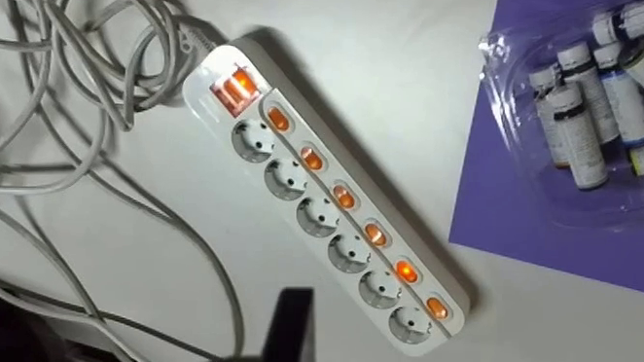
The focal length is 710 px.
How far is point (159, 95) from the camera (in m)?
0.631
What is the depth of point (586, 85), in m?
0.515
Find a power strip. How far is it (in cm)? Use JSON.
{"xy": [330, 201], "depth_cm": 60.5}
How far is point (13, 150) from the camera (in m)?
0.723
